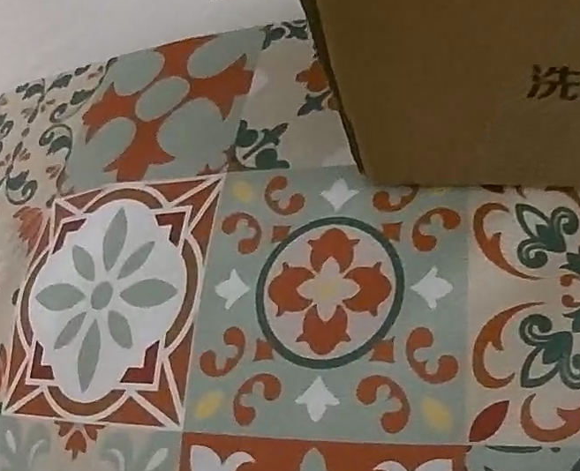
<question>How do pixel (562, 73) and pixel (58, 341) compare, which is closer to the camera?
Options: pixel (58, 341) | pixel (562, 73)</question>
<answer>pixel (562, 73)</answer>
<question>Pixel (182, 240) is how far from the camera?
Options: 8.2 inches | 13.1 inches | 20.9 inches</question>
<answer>8.2 inches</answer>
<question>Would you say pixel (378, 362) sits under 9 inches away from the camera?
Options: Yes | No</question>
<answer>Yes</answer>
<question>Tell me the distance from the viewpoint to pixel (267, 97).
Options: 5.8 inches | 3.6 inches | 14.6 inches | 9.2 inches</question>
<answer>9.2 inches</answer>
